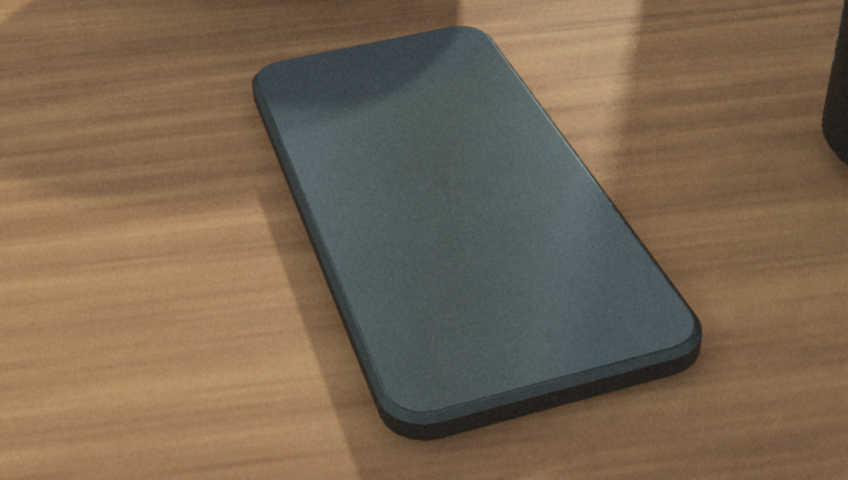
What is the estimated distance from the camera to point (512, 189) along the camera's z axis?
31.5 centimetres

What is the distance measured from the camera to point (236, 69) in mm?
383

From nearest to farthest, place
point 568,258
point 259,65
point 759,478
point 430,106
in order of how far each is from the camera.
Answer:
point 759,478 < point 568,258 < point 430,106 < point 259,65

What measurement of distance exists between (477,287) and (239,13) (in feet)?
0.551

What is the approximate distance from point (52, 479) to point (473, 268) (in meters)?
0.104

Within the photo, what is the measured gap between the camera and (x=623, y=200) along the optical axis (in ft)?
1.058

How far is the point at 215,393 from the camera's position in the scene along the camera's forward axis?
0.275 meters

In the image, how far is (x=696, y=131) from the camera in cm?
34.5

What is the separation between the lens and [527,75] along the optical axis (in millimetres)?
372

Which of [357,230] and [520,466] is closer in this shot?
[520,466]

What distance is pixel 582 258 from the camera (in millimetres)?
292

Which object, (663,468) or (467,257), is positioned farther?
(467,257)

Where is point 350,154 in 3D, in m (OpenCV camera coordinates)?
(-0.020, -0.023, 0.330)

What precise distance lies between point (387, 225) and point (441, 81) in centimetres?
6.7

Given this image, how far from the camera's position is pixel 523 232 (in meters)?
0.301

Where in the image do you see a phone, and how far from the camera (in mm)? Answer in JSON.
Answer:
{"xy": [465, 235], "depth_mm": 301}

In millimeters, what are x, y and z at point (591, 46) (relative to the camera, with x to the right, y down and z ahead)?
(52, -60, 383)
